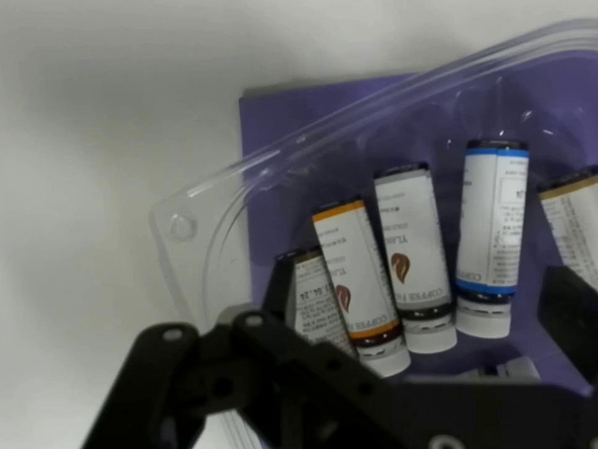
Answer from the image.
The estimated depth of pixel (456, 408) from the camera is 8.4 cm.
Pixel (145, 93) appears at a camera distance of 25.2 cm.
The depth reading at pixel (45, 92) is 27.6 cm.
